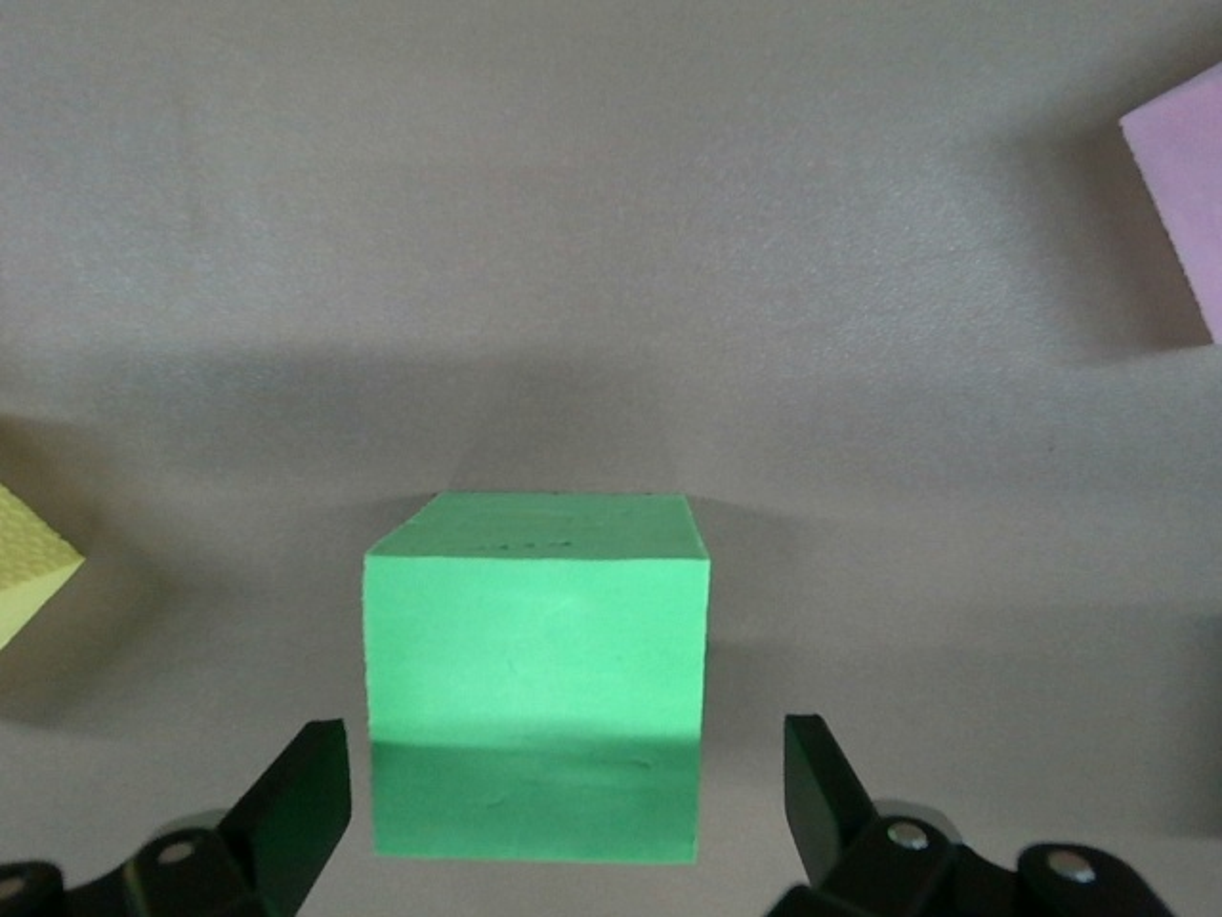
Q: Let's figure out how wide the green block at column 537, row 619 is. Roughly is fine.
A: 6 cm
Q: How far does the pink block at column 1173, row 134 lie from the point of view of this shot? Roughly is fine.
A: 16 cm
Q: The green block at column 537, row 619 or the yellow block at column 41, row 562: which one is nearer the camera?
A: the green block
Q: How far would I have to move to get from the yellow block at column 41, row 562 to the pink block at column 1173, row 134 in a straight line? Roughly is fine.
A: 29 cm
